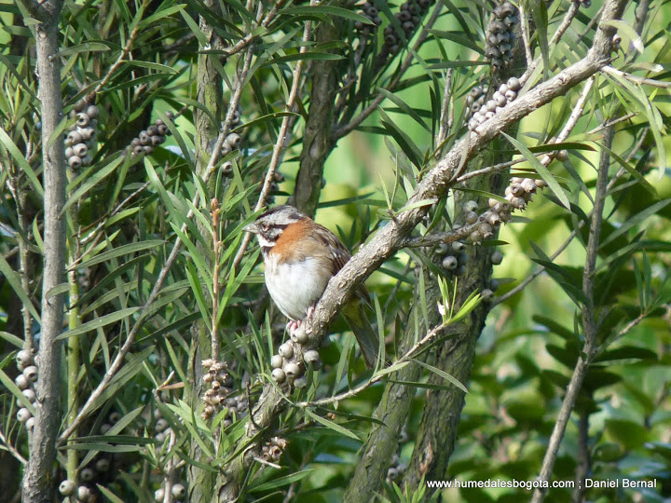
**Could a parallel gripper set to 3 centimeters close around the bird @ (308, 270)?**
No

**Longest side of the bird @ (308, 270) — how long? Tell me briefly.**
The maximum extent of the bird @ (308, 270) is roughly 15.0 centimeters.

**Which one's further back, the bird @ (308, 270) or the cluster of seed capsules @ (91, 471)? Answer in a sentence.**
Comparing how far the bird @ (308, 270) and the cluster of seed capsules @ (91, 471) are from the camera, the farther is the bird.

**how wide would u say the thin twig @ (280, 142) is
Tell me briefly.**
In reality, the thin twig @ (280, 142) is 0.6 centimeters wide.

**Tell me how far into the scene the thin twig @ (280, 142) sits, measured from the camera. Tell me briefly.**
The thin twig @ (280, 142) sits 70.9 centimeters from the camera.

